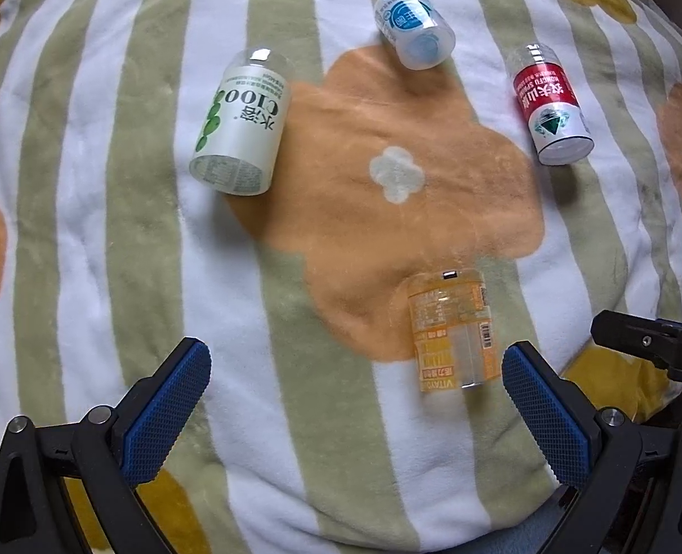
Input: quick q: the flowered blanket @ (76, 249) under 14 centimetres from the cam?
Output: No
Input: I'd like the distance from the camera to the orange label @ (452, 337). I need it in centimeters. A rough figure will do. Digits only.
Output: 21
Input: Estimate the real-world distance between the spot at pixel (355, 387) and the orange label @ (452, 337). I need it in centimeters. A rough figure will do. Digits only.
Output: 9
Input: Farther one, the spot at pixel (104, 344) or the spot at pixel (97, 414)?
Output: spot at pixel (104, 344)
